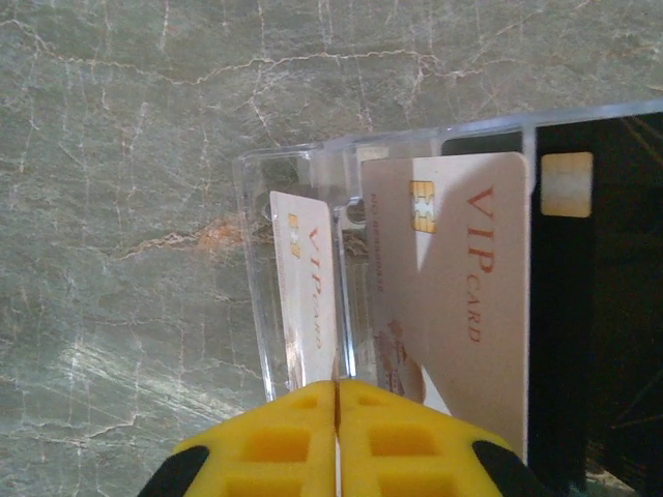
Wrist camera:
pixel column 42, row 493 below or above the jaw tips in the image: below
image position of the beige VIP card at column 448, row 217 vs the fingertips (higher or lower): higher
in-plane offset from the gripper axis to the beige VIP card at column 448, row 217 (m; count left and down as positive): [-0.022, -0.042]
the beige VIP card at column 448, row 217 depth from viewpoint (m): 0.081
